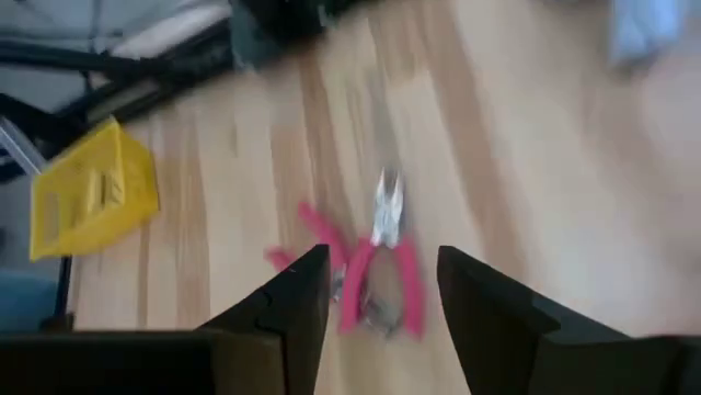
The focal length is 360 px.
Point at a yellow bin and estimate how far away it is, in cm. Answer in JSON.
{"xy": [93, 190], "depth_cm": 45.5}
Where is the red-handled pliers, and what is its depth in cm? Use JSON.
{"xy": [386, 236], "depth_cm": 29.8}
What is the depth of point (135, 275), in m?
0.410
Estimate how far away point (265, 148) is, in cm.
38.0
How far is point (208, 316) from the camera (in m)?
0.352
